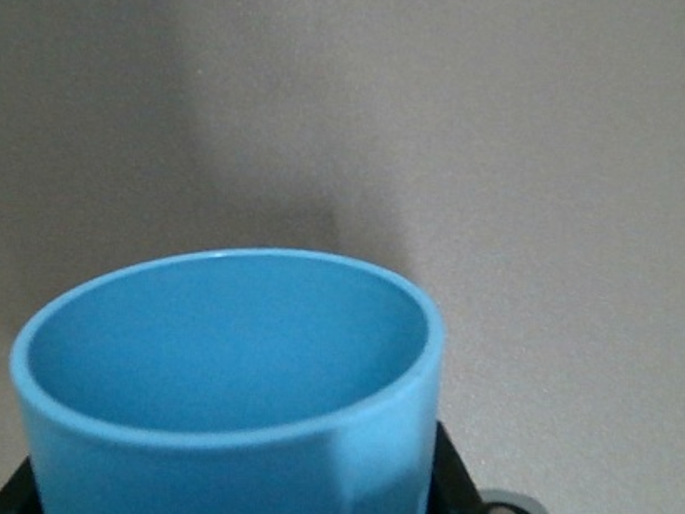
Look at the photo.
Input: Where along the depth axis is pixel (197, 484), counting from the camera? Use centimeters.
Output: 10 centimeters
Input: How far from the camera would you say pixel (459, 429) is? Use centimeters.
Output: 18 centimeters
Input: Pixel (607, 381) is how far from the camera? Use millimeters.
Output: 189 millimeters
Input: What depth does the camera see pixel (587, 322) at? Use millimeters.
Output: 187 millimeters
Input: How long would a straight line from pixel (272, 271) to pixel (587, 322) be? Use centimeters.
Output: 9 centimeters
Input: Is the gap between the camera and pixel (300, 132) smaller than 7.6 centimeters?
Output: no
